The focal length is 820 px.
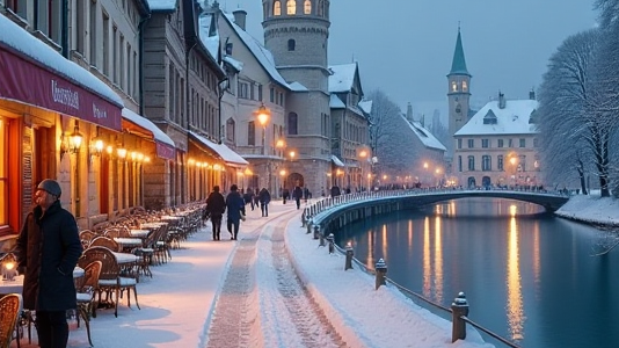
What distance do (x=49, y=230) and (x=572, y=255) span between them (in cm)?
3469

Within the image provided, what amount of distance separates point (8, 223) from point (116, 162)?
33.2 ft

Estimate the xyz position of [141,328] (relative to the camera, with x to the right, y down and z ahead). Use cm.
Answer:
(-214, 198, 1036)

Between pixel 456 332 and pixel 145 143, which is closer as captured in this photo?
pixel 456 332

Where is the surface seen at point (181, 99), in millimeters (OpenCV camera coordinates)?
(-5406, -3148, 34020)

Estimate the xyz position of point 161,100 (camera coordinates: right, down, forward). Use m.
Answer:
(-5.33, -2.65, 29.03)

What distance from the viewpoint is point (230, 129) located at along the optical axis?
65.4 m

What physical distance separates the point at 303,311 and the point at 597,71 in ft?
122

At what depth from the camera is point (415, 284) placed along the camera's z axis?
29211 mm

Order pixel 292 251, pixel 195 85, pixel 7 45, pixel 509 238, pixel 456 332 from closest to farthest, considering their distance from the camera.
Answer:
pixel 7 45
pixel 456 332
pixel 292 251
pixel 195 85
pixel 509 238

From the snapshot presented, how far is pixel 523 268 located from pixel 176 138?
49.0ft

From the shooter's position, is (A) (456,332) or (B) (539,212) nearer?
(A) (456,332)

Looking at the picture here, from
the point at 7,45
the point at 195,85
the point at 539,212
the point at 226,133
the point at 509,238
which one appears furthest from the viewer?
the point at 539,212

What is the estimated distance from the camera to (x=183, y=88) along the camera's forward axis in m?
35.0

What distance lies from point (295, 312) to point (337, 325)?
1.48 m

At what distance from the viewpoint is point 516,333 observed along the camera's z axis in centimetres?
2075

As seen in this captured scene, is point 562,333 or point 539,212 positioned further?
point 539,212

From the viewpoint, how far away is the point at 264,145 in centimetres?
7016

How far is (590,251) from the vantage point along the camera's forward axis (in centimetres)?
4056

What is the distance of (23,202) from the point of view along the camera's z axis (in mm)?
12550

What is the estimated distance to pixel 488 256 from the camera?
128ft

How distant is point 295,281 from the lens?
16.7 metres

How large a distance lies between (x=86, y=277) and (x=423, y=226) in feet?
173
